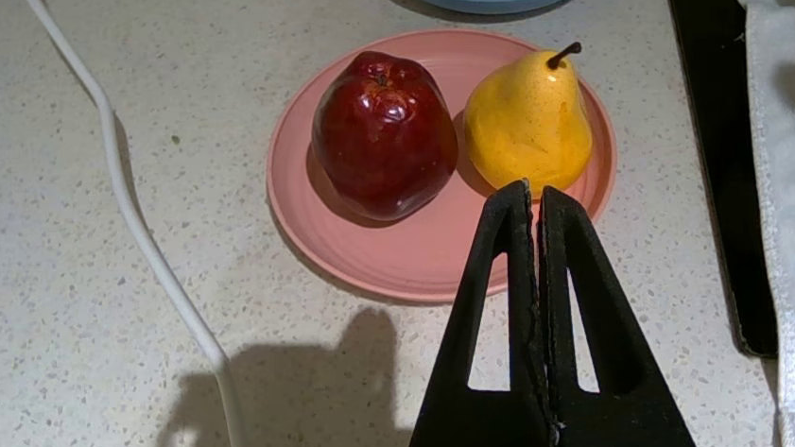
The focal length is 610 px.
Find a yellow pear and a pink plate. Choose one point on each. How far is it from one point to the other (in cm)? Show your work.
Yellow pear: pixel (526, 115), depth ≈ 27.7 cm
Pink plate: pixel (400, 260), depth ≈ 30.1 cm
Difference across the image ≈ 8.9 cm
Depth difference = 30.1 - 27.7 = 2.4 cm
Total distance = √(difference across the image² + depth difference²) = √(8.9² + 2.4²) = 9.2 cm
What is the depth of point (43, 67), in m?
0.375
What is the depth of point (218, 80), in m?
0.372
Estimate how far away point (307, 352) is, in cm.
27.9
